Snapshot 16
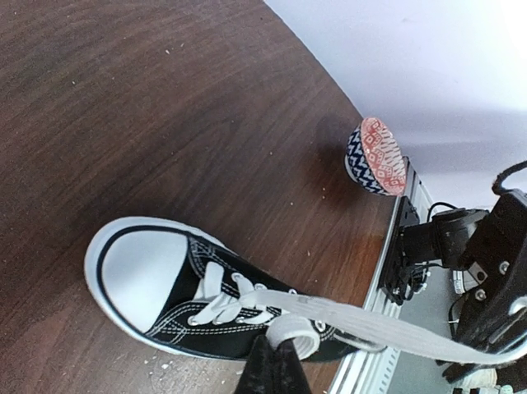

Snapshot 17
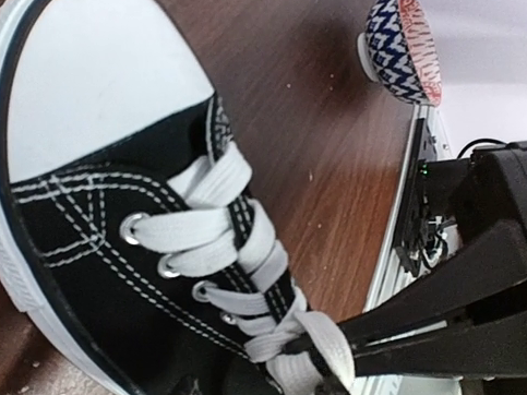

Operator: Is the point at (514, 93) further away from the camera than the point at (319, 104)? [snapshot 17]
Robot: yes
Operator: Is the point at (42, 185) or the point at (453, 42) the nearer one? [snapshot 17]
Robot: the point at (42, 185)
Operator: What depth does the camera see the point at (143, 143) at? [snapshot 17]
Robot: 3.6 inches
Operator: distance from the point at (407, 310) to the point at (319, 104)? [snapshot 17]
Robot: 7.0 inches
